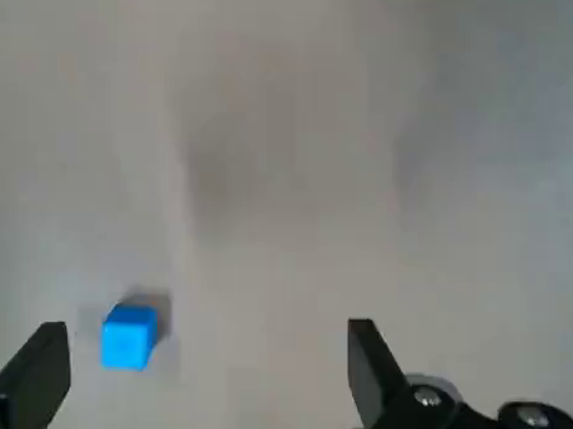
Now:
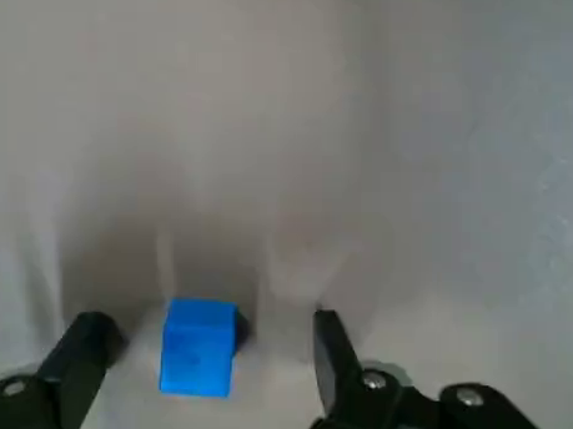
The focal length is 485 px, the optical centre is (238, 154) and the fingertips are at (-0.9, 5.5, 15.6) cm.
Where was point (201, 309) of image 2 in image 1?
[128, 313]
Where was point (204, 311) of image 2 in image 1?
[129, 314]
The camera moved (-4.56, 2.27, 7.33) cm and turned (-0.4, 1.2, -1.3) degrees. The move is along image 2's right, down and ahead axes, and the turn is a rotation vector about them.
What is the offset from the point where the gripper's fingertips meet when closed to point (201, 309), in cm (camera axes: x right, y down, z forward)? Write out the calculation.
Same point in image 1: (128, 313)
Lens distortion: small
Without the rotation = (128, 313) rotated by (0.4, -1.2, 1.3) degrees = (114, 307)
Disparity in x = 114 - 201 = -87 px
Pixels from centre = 114 - 238 = -124 px
Depth = (focal length × move right - pixels from centre × move ahead) / disparity = (485 × (-4.56) - (-124) × 7.33) / (-87) = (-2211.6 - (-908.92)) / (-87) = -1302.68 / (-87) = 15.0 cm
Right of the camera = (x - centre x) × depth / focal length = (201 - 238) × 15.0 / 485 = -1.1 cm
Down from the camera = (y - centre y) × depth / focal length = (309 - 154) × 15.0 / 485 = 4.8 cm
Offset = (right, down, depth) - fingertips = (-1.1, 4.8, 15.0) - (-0.9, 5.5, 15.6) = (-0.2, -0.7, -0.6) cm
If I closed now, would that point be between the fingertips? yes
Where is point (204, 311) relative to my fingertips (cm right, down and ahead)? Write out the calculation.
Same point in image 1: (129, 314)
Lens distortion: small
Without the rotation = (129, 314) rotated by (0.4, -1.2, 1.3) degrees = (115, 308)
Disparity in x = 115 - 204 = -89 px
Pixels from centre = 115 - 238 = -123 px
Depth = (focal length × move right - pixels from centre × move ahead) / disparity = (485 × (-4.56) - (-123) × 7.33) / (-89) = (-2211.6 - (-901.59)) / (-89) = -1310.01 / (-89) = 14.7 cm
Right of the camera = (x - centre x) × depth / focal length = (204 - 238) × 14.7 / 485 = -1.0 cm
Down from the camera = (y - centre y) × depth / focal length = (311 - 154) × 14.7 / 485 = 4.8 cm
Offset = (right, down, depth) - fingertips = (-1.0, 4.8, 14.7) - (-0.9, 5.5, 15.6) = (-0.1, -0.7, -0.9) cm
If I closed now, would that point be between the fingertips? yes
